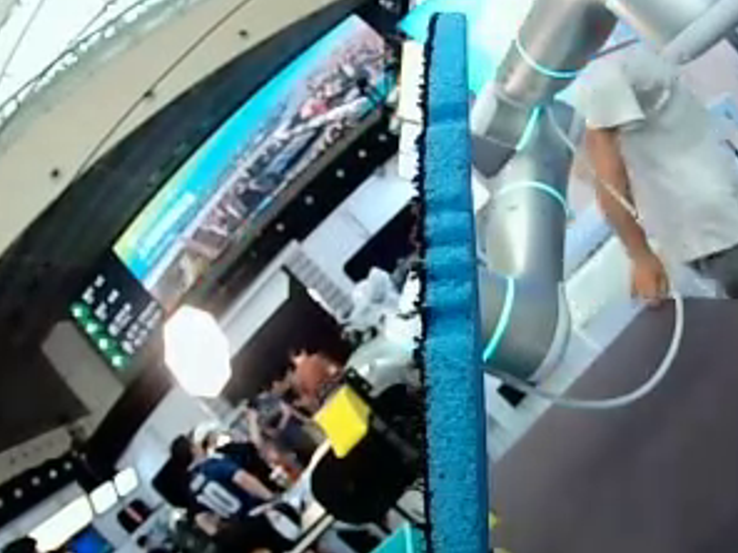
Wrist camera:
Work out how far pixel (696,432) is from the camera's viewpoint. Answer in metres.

0.559m

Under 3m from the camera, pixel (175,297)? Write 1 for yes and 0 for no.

0

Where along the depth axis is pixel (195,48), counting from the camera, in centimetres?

515.1cm

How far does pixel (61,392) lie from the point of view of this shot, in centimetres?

633.2cm

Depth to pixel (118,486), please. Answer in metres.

6.337m

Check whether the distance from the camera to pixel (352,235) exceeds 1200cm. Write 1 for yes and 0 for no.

0

